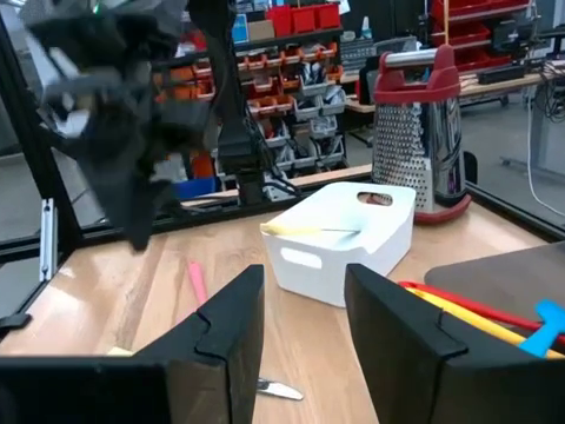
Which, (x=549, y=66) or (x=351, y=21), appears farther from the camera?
(x=351, y=21)

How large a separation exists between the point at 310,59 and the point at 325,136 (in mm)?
444

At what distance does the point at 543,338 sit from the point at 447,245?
23.5cm

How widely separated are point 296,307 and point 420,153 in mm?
298

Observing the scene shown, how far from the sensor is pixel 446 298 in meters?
0.283

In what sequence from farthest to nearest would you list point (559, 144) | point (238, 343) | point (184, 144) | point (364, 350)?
point (559, 144), point (184, 144), point (364, 350), point (238, 343)

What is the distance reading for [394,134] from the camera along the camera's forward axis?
58.9cm

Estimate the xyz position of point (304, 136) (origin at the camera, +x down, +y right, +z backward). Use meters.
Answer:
(-0.465, 0.130, -2.342)

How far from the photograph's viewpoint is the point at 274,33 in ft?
6.886

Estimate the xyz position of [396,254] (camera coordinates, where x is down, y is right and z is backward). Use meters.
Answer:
(0.055, 0.145, -0.493)

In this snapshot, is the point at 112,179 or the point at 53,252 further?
the point at 53,252

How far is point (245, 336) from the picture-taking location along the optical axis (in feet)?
0.228

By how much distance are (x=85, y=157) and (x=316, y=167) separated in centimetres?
216.9

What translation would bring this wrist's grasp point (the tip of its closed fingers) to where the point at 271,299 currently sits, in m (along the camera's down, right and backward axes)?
(0.091, -0.020, -0.367)

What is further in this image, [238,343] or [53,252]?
[53,252]

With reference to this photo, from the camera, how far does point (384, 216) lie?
533 mm

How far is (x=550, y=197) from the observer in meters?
2.513

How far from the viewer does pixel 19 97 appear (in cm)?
60.3

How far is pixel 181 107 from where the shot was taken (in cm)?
34.7

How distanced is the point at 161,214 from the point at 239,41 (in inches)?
62.46

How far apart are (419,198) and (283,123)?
1.787 metres

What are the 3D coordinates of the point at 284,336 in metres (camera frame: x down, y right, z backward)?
(0.135, 0.001, -0.412)

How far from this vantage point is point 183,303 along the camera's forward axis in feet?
1.629

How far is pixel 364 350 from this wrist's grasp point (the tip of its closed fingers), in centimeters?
2.7

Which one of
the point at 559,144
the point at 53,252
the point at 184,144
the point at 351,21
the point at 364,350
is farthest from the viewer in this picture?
the point at 351,21

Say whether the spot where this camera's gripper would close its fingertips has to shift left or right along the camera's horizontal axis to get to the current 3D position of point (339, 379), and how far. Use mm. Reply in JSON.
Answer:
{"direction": "right", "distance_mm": 46}

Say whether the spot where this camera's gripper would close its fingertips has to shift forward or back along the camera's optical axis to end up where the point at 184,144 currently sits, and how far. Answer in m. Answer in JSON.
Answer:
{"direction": "forward", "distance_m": 0.244}
